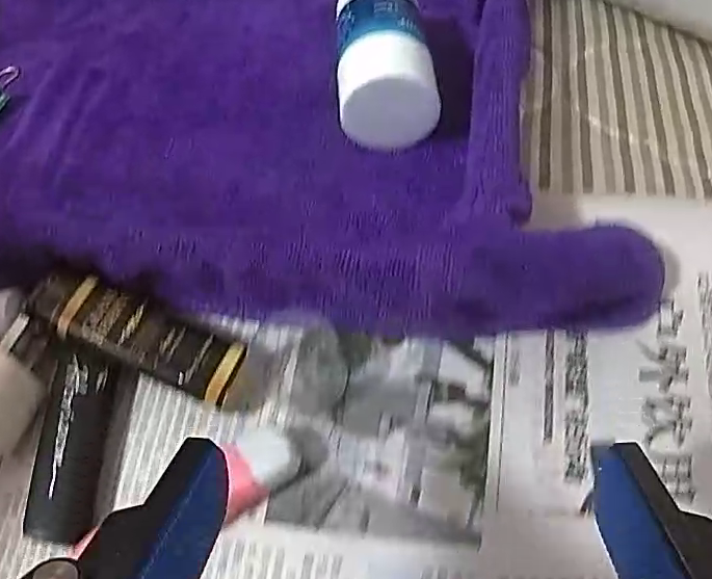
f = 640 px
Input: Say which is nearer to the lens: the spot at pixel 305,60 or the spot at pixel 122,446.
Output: Going with the spot at pixel 122,446.
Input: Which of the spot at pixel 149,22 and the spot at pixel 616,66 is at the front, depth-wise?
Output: The spot at pixel 616,66 is the nearer one.
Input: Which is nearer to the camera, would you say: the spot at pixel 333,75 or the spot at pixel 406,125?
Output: The spot at pixel 406,125 is closer.
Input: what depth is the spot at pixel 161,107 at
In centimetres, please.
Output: That's 26.9 centimetres.
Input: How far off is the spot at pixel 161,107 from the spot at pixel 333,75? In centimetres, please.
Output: Best guess: 7.8 centimetres.
